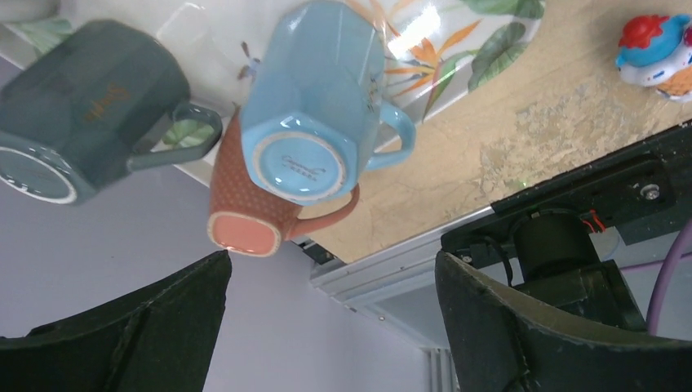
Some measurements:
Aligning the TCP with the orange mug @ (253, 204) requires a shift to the left.
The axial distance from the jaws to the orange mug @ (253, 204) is 68 millimeters.
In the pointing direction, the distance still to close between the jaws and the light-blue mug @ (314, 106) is 57 millimeters.
